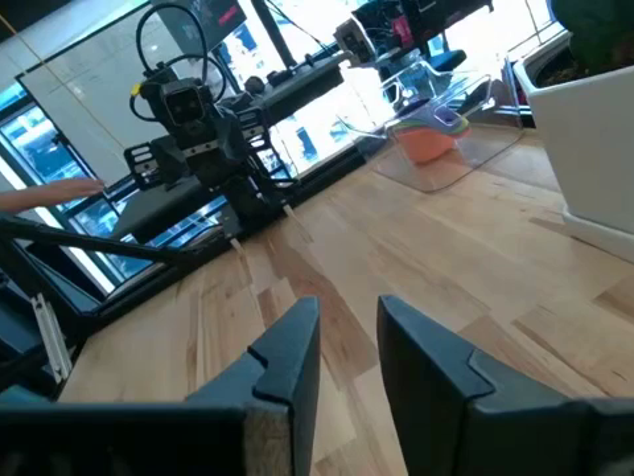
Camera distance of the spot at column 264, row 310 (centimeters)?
In camera coordinates, the spot at column 264, row 310 has a depth of 50.1cm.
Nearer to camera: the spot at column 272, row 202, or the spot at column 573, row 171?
Between the spot at column 272, row 202 and the spot at column 573, row 171, the one closer to the camera is the spot at column 573, row 171.
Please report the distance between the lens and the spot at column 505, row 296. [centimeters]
The distance from the camera to the spot at column 505, row 296 comes out to 33.0cm.
